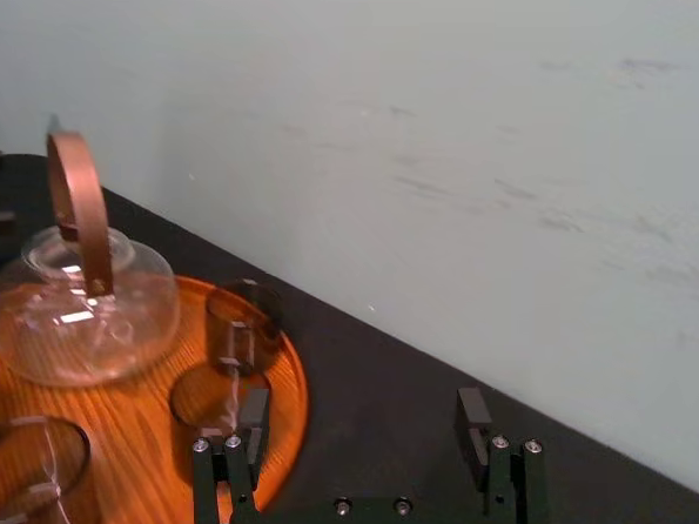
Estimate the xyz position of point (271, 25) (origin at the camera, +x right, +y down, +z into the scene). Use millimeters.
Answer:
(-78, -238, 463)

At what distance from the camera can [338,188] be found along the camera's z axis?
47.7 cm

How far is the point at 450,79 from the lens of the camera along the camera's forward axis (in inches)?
14.95

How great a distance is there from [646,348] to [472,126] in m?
0.222

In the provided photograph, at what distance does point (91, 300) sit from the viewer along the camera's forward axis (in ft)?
1.095

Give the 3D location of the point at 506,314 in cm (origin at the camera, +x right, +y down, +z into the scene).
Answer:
(14.1, 4.7, 41.3)

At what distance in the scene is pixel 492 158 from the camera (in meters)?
0.379

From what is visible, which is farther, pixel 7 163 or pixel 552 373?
pixel 7 163

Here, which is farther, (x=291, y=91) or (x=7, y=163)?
(x=7, y=163)

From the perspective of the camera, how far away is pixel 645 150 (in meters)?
0.320

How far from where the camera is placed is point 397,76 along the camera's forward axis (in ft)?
1.328

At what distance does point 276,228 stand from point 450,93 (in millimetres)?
254

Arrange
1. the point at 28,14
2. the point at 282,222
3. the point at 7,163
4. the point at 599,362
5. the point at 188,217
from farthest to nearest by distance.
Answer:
1. the point at 7,163
2. the point at 28,14
3. the point at 188,217
4. the point at 282,222
5. the point at 599,362

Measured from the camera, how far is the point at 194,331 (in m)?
0.438

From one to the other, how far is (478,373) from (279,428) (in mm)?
203

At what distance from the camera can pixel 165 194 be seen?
0.650m

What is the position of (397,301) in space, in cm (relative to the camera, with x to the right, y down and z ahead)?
(4.9, 4.1, 47.7)

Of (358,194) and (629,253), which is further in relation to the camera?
(358,194)

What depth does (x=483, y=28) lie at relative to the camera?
35.4cm

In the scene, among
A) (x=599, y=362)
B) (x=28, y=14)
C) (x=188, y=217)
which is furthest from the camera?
(x=28, y=14)

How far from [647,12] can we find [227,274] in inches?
17.88

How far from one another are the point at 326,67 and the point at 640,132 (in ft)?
0.896

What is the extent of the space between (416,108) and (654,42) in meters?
0.175
